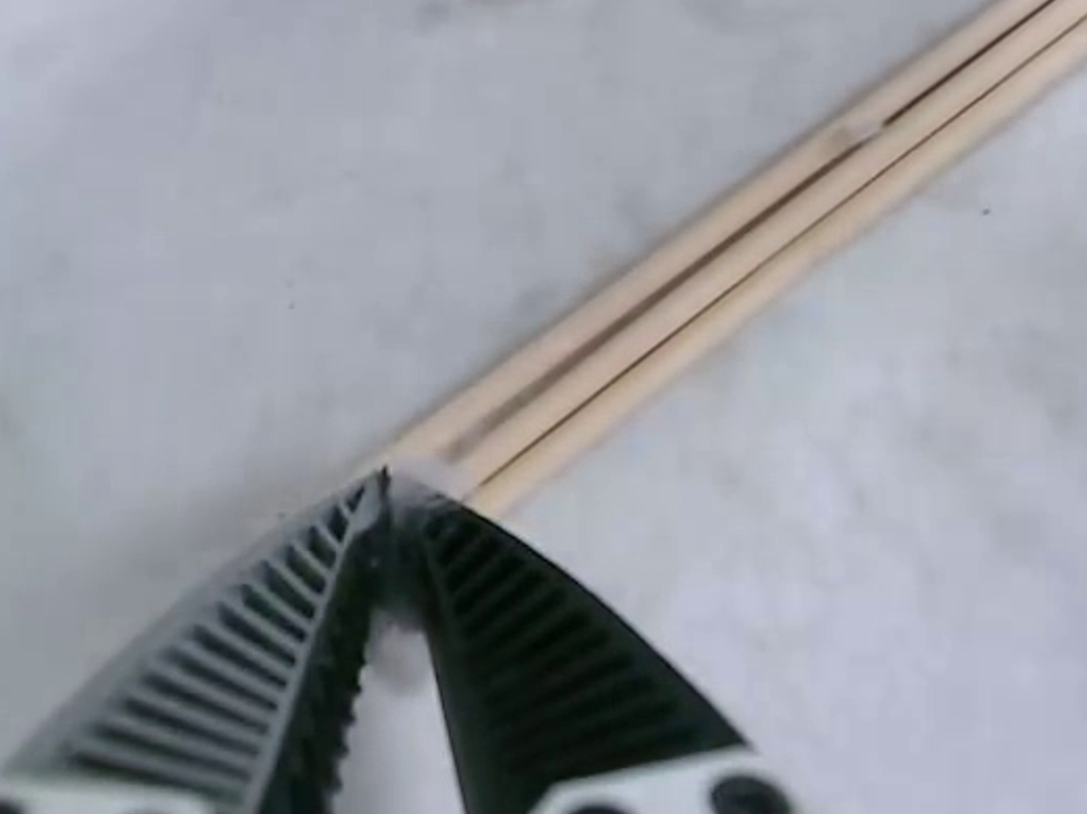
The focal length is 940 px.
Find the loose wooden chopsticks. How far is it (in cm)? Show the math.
Pixel: (758, 234)
Opposite edges: (731, 191), (794, 277)
Size in the image = √((794 − 731)² + (277 − 191)²) = 107 px
Real size ≈ 1.7 cm
Distance from the camera = focal length × real size ÷ size in the image = 940 × 1.7 ÷ 107 = 14.9 cm
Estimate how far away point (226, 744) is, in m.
0.09
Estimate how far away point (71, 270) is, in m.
0.17
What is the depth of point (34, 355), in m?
0.16
